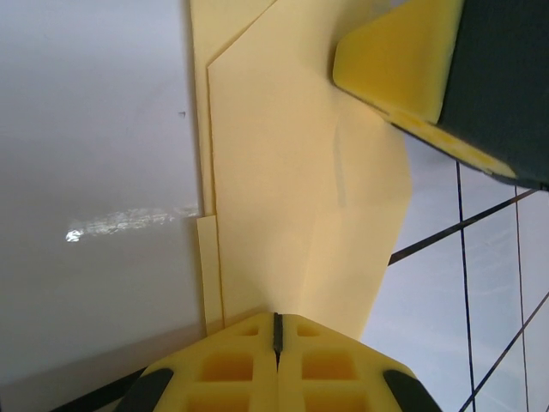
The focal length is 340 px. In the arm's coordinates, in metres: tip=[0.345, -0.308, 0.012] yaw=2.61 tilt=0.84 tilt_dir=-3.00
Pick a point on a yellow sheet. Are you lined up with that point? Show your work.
Yellow sheet: pixel (313, 189)
Spot straight below the gripper: (267, 327)
Offset right in the image ≈ 0.018 m
Offset up in the image ≈ 0.040 m
Image right, in the arm's axes = (cos(yaw), sin(yaw)) = (cos(2.61), sin(2.61)) = (-0.862, 0.507)
Image up, in the arm's axes = (-sin(yaw), cos(yaw)) = (-0.507, -0.862)
Move = offset right × image right + offset up × image up = 0.018 × (-0.862, 0.507) + 0.040 × (-0.507, -0.862) = (-0.036, -0.025) m
New position = tip + move = (0.345, -0.308) + (-0.036, -0.025) = (0.309, -0.333) m
Distance to move = √((-0.036)² + (-0.025)²) = 0.044 m
Lined up (within 0.02 m)? 0.044 ≥ 0.02, so no
